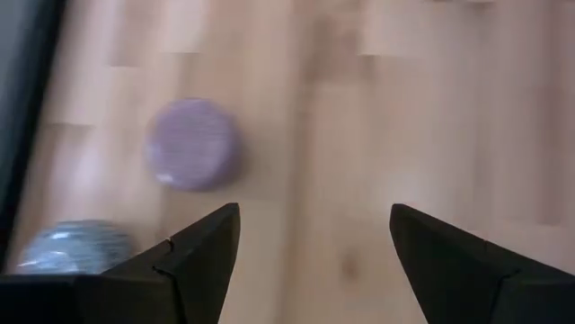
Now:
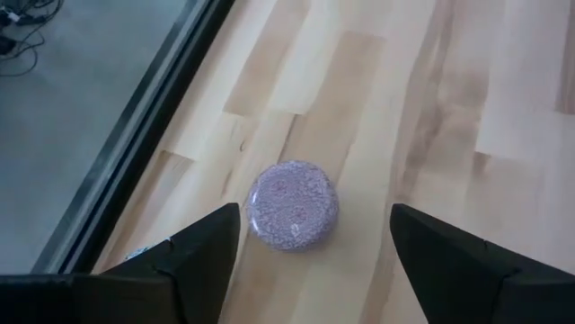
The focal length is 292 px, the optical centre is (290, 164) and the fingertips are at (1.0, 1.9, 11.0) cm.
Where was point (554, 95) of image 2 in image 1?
out of view
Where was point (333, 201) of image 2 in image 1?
[235, 134]
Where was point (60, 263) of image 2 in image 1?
out of view
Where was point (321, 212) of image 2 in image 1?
[223, 149]
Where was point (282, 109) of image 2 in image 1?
[171, 50]
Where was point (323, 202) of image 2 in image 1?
[225, 139]
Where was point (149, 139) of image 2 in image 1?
[27, 115]
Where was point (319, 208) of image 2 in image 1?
[221, 145]
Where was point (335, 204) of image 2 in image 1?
[237, 137]
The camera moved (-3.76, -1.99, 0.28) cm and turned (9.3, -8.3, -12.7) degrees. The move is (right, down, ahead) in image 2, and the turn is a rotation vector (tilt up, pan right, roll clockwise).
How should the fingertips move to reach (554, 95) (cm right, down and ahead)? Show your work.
In image 1: out of view, so can't triangulate
Depth by eye ≈ 21.2 cm
Right of the camera ≈ 19.5 cm
Down from the camera ≈ -5.1 cm
From the fingertips = (right, down, depth) - fingertips = (19.5, -5.1, 21.2) - (1.0, 1.9, 11.0) = (18.5, -7.0, 10.2) cm
If I closed now, would that point be between the fingertips? no
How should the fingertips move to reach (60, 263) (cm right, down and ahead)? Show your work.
In image 1: out of view, so can't triangulate
Depth by eye ≈ 24.6 cm
Right of the camera ≈ -19.6 cm
Down from the camera ≈ 8.4 cm
From the fingertips = (right, down, depth) - fingertips = (-19.6, 8.4, 24.6) - (1.0, 1.9, 11.0) = (-20.6, 6.5, 13.6) cm
If I closed now, would that point be between the fingertips? no
